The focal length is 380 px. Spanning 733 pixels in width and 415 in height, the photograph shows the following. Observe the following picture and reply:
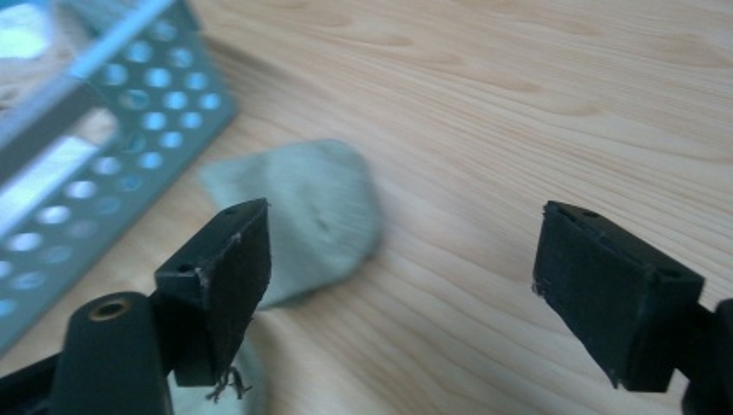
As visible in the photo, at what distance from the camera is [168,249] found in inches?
7.55

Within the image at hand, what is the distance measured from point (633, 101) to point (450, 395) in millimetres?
180

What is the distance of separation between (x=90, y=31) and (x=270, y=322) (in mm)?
256

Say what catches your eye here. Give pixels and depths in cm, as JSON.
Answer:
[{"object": "basket", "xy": [130, 89], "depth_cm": 15.9}]

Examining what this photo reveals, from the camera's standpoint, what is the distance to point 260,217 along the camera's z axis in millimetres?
90

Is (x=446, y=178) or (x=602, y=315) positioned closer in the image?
(x=602, y=315)

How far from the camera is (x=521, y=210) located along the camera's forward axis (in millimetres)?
179

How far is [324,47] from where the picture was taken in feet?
0.821

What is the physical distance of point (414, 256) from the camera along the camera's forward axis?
175 mm

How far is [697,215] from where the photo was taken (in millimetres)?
168

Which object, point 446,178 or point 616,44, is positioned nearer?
point 446,178

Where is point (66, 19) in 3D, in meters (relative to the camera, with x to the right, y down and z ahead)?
(-0.206, -0.129, 0.257)

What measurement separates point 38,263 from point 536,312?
0.219 meters

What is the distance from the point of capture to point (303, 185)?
0.188m

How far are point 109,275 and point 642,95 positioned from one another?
0.970 feet

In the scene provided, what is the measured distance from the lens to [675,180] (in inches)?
6.98

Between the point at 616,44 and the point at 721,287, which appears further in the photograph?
the point at 616,44

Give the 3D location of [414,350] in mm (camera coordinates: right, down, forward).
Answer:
(20, 59, 155)
